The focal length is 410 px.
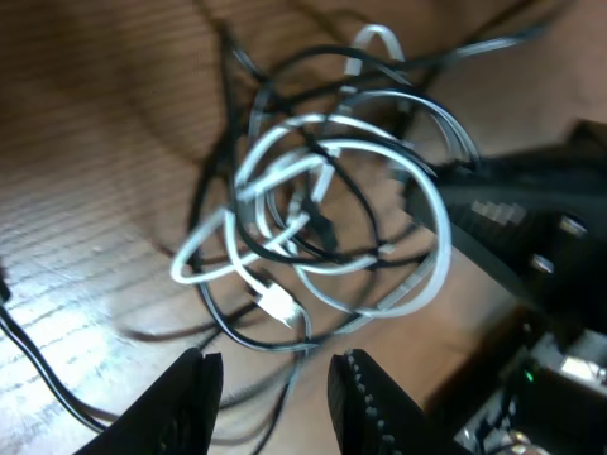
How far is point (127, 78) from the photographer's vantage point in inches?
5.64

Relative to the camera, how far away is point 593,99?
0.414m

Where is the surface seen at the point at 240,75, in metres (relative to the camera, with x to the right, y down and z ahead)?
(-0.027, -0.064, 0.171)

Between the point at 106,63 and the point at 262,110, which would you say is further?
the point at 262,110

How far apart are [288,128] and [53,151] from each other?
0.315 feet

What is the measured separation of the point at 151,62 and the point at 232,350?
0.441 ft

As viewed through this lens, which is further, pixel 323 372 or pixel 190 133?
pixel 323 372

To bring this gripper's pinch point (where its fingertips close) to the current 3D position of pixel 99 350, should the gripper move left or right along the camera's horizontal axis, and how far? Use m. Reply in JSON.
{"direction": "left", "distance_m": 0.074}

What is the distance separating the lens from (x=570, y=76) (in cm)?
37.1

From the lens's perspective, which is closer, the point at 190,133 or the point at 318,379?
the point at 190,133

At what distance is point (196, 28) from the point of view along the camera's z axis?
155 millimetres

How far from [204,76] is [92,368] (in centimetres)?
12.5

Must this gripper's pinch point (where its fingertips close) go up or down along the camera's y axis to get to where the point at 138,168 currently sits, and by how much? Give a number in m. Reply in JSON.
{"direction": "up", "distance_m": 0.056}

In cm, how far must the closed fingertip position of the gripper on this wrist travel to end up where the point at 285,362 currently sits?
13.7

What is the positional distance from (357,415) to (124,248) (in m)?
0.114

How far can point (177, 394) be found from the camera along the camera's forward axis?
0.229 ft

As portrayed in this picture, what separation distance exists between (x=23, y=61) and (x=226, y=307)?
126mm

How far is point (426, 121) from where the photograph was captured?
25.7 cm

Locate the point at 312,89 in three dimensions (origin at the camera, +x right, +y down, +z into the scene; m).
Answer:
(0.004, -0.066, 0.197)

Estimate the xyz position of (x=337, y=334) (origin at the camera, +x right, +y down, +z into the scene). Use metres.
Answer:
(0.020, 0.064, 0.248)

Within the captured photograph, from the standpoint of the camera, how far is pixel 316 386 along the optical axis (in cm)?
24.7

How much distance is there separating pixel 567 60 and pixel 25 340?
0.431 m

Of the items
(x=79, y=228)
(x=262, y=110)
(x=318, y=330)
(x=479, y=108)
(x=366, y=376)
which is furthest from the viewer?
(x=479, y=108)

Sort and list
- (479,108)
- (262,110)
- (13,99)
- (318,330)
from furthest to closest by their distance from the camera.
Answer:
(479,108) → (318,330) → (262,110) → (13,99)

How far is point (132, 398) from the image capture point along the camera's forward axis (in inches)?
6.77

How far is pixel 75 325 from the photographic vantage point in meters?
0.150

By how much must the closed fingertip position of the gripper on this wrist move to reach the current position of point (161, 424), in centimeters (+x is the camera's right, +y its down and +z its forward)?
(-1.4, -0.4, -3.4)
